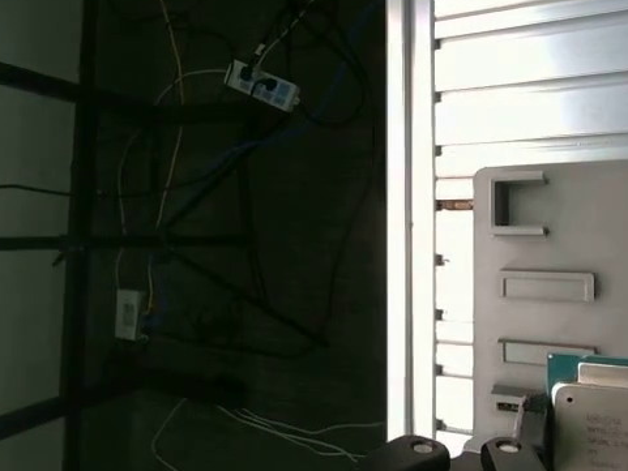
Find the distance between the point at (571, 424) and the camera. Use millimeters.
Close to 135 millimeters.

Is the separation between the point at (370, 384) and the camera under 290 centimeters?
Yes

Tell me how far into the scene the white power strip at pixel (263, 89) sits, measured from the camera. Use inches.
50.6 inches or so.

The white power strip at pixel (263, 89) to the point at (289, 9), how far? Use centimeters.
About 20.7 centimeters, straight-line.

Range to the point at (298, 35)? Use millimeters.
The camera is 1255 millimeters from the point at (298, 35).

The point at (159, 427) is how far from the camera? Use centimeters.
Looks like 143.7 centimeters.

